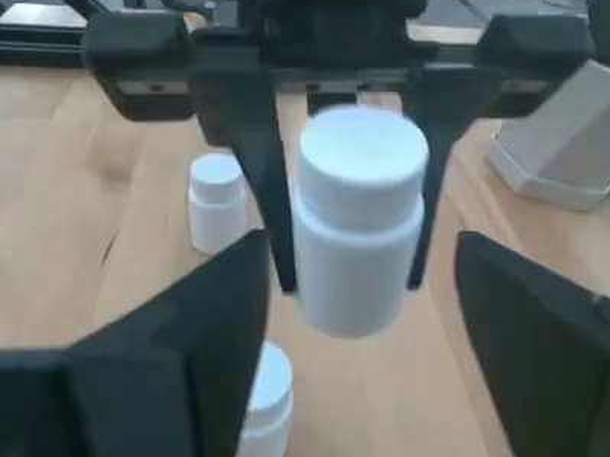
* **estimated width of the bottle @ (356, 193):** 1.5 inches
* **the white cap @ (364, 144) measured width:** 1.3 inches
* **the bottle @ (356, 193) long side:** 3.1 inches
